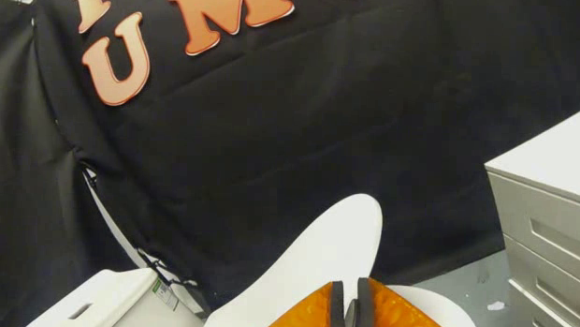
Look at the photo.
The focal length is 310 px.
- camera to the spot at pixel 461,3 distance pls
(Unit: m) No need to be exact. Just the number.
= 0.75
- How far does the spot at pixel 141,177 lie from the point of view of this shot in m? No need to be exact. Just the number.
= 1.16
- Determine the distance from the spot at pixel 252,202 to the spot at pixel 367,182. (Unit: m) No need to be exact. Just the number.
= 0.41
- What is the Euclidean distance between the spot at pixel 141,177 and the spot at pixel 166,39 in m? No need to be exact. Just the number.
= 0.62
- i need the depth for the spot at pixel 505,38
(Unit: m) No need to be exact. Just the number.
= 0.76
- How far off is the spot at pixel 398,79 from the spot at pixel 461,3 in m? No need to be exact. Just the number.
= 0.38
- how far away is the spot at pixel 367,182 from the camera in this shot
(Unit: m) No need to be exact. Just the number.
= 1.00
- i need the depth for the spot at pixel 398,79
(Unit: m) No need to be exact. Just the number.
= 0.87
